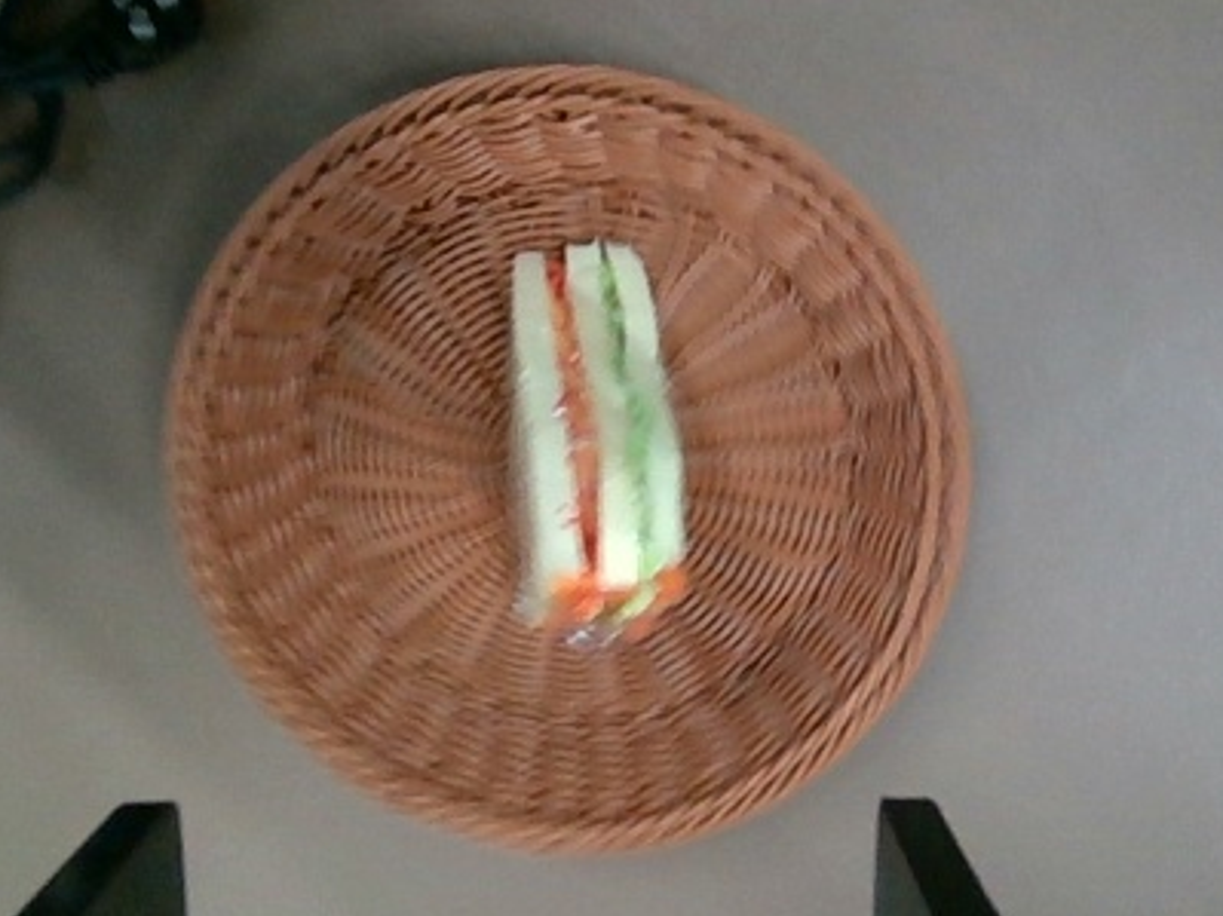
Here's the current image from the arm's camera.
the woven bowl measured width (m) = 0.291
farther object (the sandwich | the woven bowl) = woven bowl
